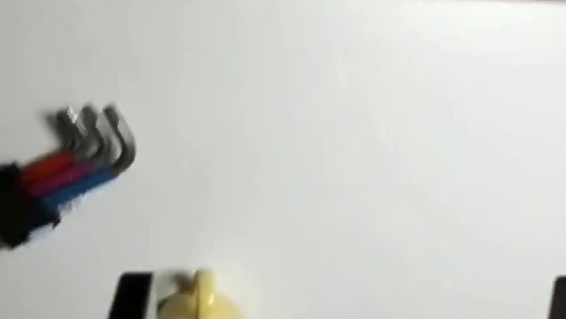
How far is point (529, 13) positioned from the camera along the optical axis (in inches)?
24.17

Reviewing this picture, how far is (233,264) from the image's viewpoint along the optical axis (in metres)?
0.64

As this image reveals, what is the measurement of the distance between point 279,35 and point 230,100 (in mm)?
64

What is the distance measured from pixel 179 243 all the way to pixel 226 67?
156mm

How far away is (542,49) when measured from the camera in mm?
624

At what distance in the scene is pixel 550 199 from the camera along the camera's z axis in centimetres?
66.5

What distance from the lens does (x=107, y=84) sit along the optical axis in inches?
22.62

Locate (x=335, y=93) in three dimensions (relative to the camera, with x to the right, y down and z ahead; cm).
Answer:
(4.2, -5.3, 60.6)

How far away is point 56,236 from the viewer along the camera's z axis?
0.60 metres

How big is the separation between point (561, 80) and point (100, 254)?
0.41 meters

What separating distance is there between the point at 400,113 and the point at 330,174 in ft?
0.25

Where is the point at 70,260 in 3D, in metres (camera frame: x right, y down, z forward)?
(-0.183, 0.087, 0.612)

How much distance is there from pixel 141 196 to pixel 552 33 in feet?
1.18

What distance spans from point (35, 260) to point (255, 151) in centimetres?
21.0

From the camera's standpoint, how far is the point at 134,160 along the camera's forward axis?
0.60 m

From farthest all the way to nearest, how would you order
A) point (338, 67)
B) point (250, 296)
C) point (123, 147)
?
point (250, 296) > point (338, 67) > point (123, 147)

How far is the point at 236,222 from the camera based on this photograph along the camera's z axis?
0.62m

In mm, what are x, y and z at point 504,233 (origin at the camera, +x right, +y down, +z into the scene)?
(195, 67, 667)

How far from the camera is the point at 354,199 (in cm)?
63.6

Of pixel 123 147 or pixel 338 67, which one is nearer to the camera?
pixel 123 147

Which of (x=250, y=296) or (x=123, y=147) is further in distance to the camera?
(x=250, y=296)

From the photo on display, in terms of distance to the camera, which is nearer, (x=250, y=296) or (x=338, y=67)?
(x=338, y=67)

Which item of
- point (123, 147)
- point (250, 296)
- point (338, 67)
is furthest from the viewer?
point (250, 296)
